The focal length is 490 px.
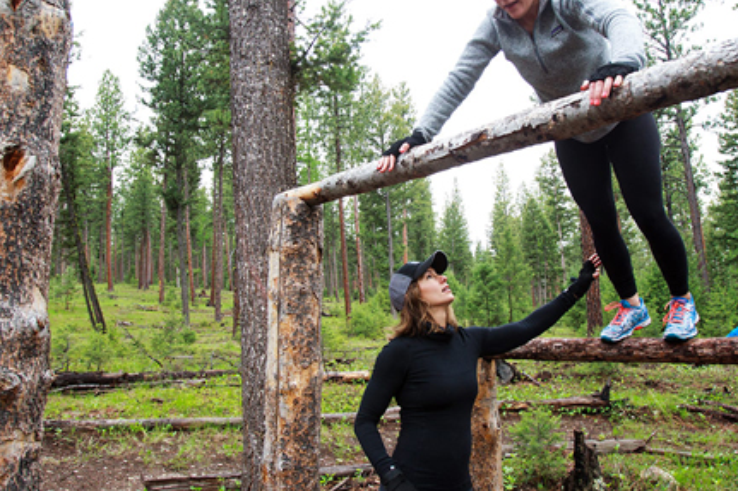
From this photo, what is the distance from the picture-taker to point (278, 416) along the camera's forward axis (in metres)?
3.23

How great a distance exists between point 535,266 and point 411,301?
39.0 metres

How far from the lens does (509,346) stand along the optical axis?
9.99ft

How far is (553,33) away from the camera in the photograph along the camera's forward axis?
8.13 ft

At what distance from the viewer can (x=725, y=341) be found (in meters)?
2.91

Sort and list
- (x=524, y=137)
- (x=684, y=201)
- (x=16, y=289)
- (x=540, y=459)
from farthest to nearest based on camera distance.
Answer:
(x=684, y=201), (x=540, y=459), (x=16, y=289), (x=524, y=137)

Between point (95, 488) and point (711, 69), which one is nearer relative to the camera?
point (711, 69)

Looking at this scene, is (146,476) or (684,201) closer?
(146,476)

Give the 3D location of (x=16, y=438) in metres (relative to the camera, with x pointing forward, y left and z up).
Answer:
(2.41, 1.56, -0.85)

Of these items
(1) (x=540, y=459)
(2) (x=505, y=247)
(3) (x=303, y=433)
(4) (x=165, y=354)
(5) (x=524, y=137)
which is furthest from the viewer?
(2) (x=505, y=247)

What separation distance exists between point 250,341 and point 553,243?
3650cm

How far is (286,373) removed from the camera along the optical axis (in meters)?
3.24

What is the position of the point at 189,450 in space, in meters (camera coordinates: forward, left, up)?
(7.74, 2.62, -3.02)

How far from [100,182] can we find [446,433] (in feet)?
132

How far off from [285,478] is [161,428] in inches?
251

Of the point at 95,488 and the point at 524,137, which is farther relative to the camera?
the point at 95,488

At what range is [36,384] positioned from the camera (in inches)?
98.1

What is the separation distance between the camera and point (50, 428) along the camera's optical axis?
8.50 meters

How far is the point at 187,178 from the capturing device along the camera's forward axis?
29.9 m

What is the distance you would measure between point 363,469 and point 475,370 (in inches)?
175

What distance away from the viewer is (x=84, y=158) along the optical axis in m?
20.8

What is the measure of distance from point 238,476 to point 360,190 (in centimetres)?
497

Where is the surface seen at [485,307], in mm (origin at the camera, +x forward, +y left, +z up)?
(21648, -5288, -2738)
